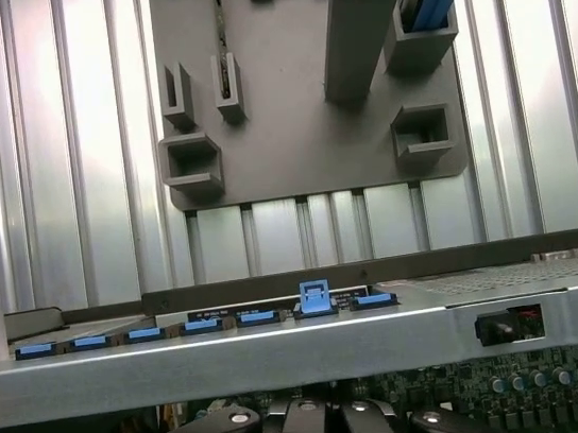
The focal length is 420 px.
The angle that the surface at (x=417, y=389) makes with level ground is 3°.
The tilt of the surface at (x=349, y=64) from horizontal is 86°.
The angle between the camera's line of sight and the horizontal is 81°.
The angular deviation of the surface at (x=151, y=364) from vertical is 89°.
